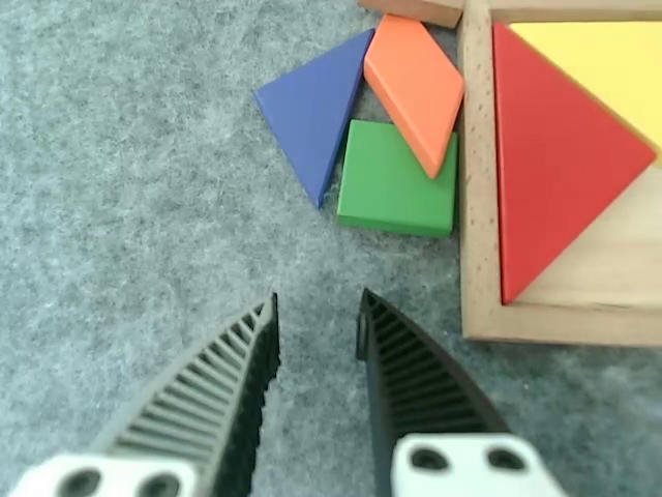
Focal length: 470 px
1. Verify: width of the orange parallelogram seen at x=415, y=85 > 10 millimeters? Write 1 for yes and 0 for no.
1
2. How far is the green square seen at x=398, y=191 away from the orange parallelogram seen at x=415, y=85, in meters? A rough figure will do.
0.03 meters.
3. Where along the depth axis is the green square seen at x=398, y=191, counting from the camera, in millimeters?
140 millimeters.
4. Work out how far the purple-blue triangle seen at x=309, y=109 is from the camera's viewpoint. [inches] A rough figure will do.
6 inches.
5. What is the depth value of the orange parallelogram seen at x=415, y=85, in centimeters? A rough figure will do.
15 centimeters.
